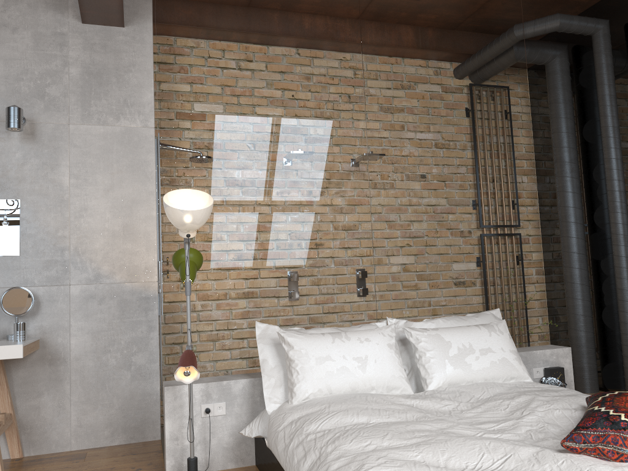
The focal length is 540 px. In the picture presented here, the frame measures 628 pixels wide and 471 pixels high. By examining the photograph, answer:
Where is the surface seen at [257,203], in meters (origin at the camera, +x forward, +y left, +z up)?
(3.53, 0.37, 0.21)

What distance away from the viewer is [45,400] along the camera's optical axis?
3608 millimetres

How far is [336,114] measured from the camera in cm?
376

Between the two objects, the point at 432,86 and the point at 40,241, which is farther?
the point at 432,86

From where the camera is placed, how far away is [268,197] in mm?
3557

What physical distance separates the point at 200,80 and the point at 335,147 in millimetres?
989

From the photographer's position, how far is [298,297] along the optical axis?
355cm

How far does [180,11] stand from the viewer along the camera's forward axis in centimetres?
350

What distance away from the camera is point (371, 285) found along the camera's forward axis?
3714mm

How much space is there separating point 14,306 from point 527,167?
12.4 feet

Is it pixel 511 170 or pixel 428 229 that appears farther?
pixel 511 170

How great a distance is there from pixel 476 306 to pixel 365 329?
1041 mm

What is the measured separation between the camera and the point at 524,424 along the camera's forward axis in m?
2.35

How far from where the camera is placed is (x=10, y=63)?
375cm

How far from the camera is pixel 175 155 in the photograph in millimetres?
3402

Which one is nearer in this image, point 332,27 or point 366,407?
point 366,407

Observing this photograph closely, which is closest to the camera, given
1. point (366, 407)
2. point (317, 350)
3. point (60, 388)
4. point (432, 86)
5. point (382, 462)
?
point (382, 462)

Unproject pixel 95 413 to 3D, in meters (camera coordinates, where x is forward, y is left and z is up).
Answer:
(3.69, 1.48, -1.21)

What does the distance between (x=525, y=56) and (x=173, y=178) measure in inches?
114

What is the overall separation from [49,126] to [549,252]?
453 cm

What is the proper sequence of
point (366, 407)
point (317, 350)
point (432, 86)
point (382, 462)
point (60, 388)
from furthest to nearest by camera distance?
point (432, 86) → point (60, 388) → point (317, 350) → point (366, 407) → point (382, 462)

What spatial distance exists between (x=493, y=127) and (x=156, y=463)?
3.30 meters

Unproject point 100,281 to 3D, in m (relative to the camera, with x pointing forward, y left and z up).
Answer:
(3.79, 1.48, -0.32)
